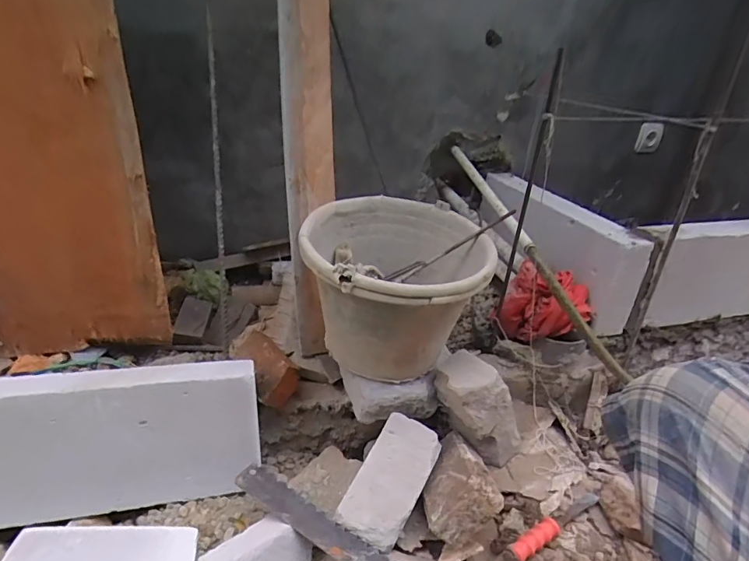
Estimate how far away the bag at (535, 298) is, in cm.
97.8
